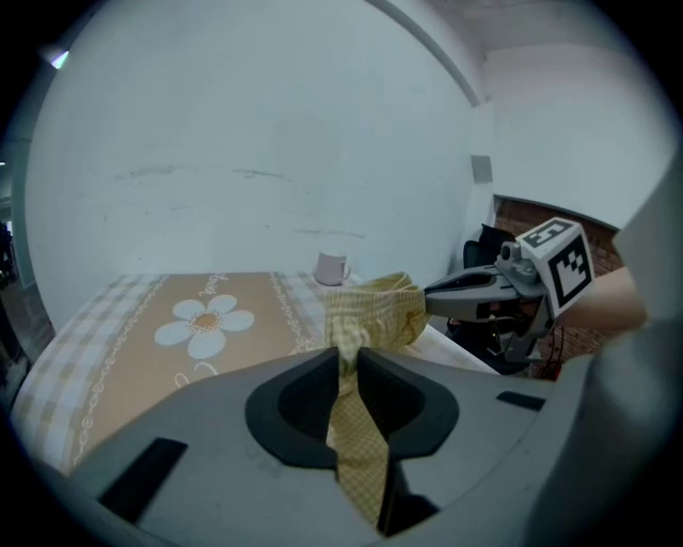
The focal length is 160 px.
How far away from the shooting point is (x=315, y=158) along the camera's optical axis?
1.405 ft

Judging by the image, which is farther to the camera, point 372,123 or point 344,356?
point 372,123

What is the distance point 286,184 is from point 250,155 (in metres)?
0.130

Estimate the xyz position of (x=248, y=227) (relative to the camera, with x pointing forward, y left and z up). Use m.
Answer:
(0.409, 0.273, 0.128)

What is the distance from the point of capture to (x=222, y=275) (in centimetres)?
39.6

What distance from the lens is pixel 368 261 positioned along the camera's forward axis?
2.240 ft

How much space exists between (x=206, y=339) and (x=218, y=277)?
0.243 meters

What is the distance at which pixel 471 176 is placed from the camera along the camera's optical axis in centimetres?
93.2

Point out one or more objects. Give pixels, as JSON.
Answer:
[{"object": "fabric", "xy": [358, 439]}, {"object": "raised pants", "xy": [376, 316]}]

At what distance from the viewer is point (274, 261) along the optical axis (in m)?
0.483

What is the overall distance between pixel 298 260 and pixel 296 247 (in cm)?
4.5

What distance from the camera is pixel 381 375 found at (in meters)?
0.075

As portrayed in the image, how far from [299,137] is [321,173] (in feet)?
0.423

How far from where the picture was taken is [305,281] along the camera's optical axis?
1.531 feet

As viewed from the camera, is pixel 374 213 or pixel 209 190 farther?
pixel 374 213

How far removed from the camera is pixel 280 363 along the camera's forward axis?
7.8cm

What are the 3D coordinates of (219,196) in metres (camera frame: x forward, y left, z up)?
(0.340, 0.331, 0.201)

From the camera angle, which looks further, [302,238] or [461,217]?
[461,217]
